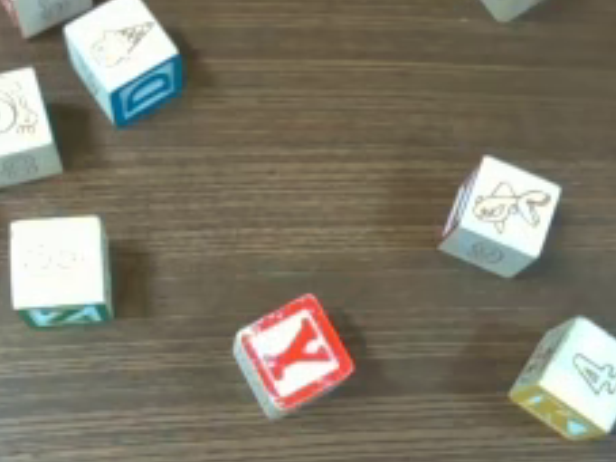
Which side of the frame should the arm head for if it wants to avoid the plain cube at (126, 58): right or left? -> right
If the image were mistakenly rotated a full 360 degrees, which side of centre would the plain cube at (126, 58) land on, left or right? -> left
